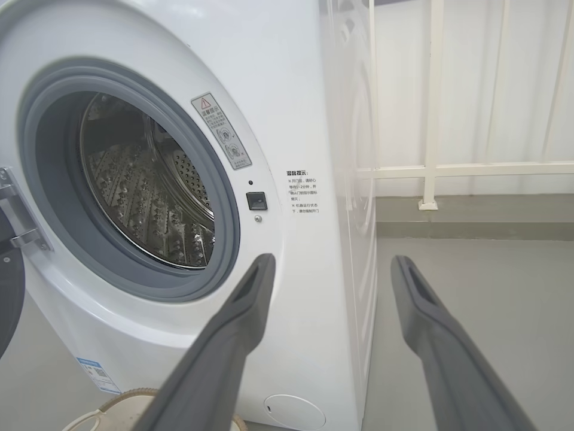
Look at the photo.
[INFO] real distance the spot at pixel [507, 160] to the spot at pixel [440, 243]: 419 mm
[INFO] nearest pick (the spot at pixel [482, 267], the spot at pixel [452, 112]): The spot at pixel [482, 267]
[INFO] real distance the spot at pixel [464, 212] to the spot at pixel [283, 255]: 1037 mm
